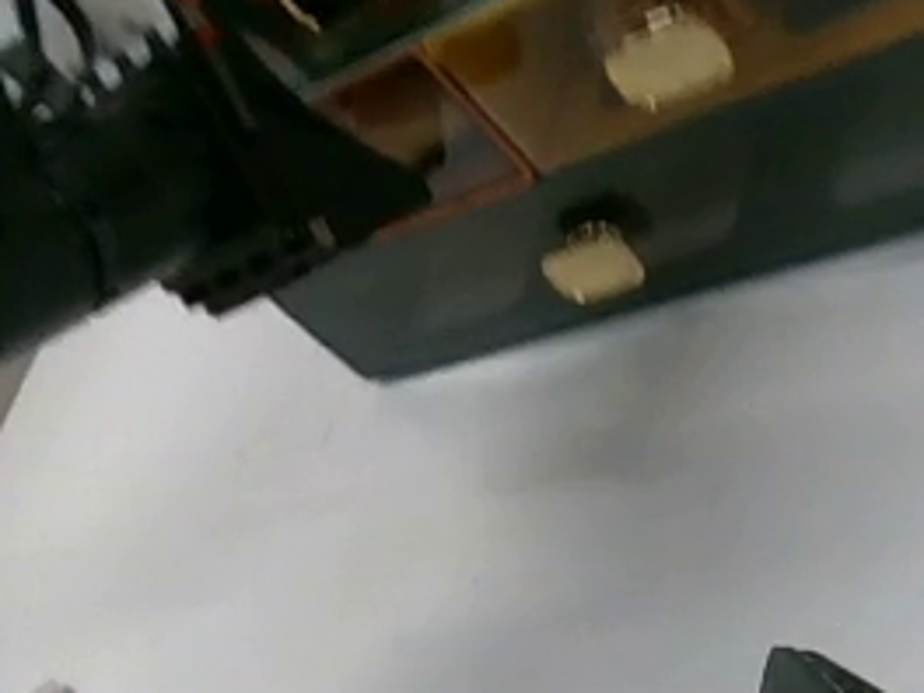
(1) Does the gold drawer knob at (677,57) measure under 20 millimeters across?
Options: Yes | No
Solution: No
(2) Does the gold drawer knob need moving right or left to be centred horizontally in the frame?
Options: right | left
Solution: left
